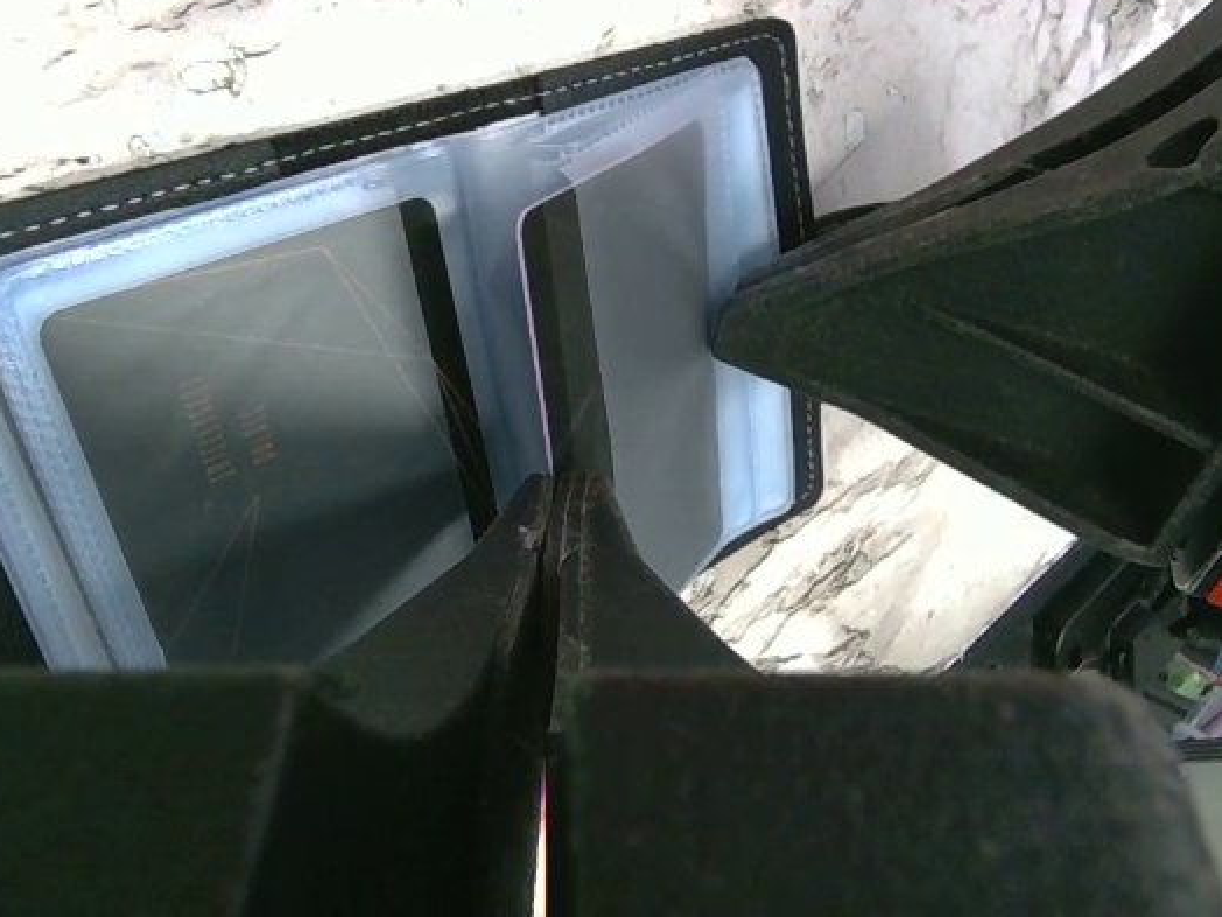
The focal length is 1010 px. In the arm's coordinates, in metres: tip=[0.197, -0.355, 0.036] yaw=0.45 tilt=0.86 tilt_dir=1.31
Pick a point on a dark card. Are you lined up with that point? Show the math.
Dark card: at (260, 379)
Going straight down, the gripper lands at: (500, 464)
Gap right in the image ~ -0.037 m
Gap up in the image ~ 0.020 m
Image right, in the arm's axes = (cos(yaw), sin(yaw)) = (cos(0.45), sin(0.45)) = (0.900, 0.435)
Image up, in the arm's axes = (-sin(yaw), cos(yaw)) = (-0.435, 0.900)
Move = gap right * image right + gap up * image up = -0.037 * (0.900, 0.435) + 0.020 * (-0.435, 0.900) = (-0.042, 0.002) m
Goal = tip + move = (0.197, -0.355) + (-0.042, 0.002) = (0.155, -0.353) m
Distance to move = sqrt((-0.042)**2 + 0.002**2) = 0.042 m
Lined up (within 0.02 m)? 0.042 >= 0.02, so no
